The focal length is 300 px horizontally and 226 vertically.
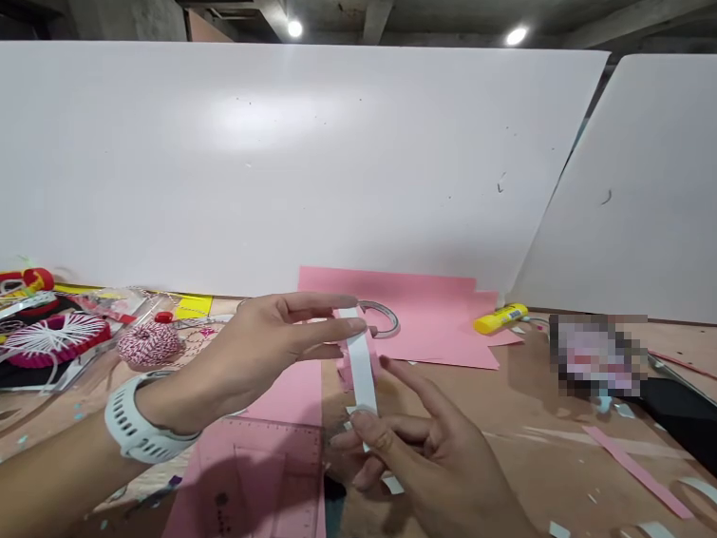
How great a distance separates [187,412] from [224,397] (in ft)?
0.077

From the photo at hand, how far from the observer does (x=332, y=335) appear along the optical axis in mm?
226

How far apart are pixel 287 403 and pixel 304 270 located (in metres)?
0.261

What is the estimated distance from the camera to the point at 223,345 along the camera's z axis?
7.55 inches

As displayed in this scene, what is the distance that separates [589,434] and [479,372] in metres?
0.121

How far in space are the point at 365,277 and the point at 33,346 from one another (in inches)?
19.23

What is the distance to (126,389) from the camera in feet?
0.596

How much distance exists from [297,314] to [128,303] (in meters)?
0.379

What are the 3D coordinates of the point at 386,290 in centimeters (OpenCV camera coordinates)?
(4.7, 4.9, 54.7)

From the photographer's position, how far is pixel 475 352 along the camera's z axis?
1.625ft

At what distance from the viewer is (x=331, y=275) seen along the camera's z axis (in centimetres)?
53.1

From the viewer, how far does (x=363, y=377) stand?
0.241 metres

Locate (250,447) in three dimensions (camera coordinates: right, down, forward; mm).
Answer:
(-110, 235, 305)

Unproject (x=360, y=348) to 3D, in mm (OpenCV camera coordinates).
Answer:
(0, 80, 241)

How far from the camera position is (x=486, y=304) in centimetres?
57.6

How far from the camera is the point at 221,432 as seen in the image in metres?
0.312

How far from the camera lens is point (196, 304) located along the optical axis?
49.0 cm
